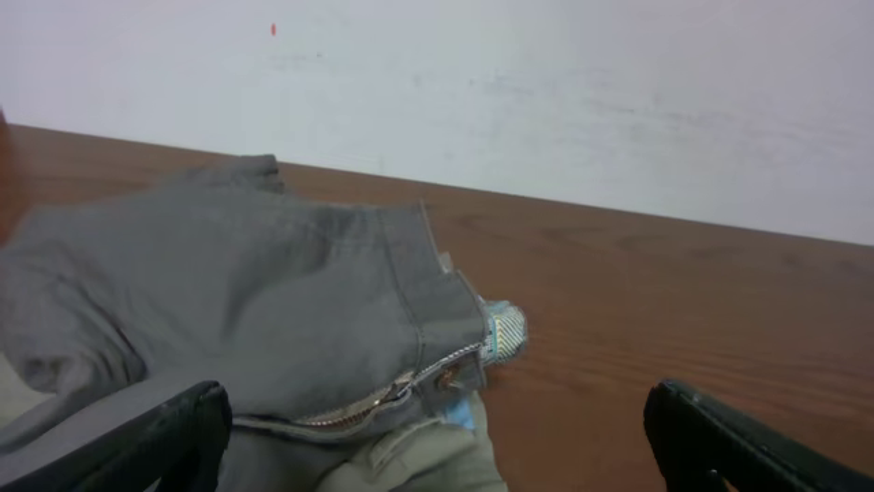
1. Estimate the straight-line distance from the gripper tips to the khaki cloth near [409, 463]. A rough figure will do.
14 centimeters away.
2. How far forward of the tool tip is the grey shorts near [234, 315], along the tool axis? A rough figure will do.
Still 16 centimeters.
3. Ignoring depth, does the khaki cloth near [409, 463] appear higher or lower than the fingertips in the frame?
In the frame, the khaki cloth near [409, 463] appears lower than the fingertips.
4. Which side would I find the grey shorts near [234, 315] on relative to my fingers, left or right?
Should be left.
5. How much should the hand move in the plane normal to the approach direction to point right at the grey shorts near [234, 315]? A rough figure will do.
Move the gripper 13 centimeters left and 9 centimeters down.
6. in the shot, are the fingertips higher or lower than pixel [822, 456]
In the shot, the fingertips appear higher than pixel [822, 456].
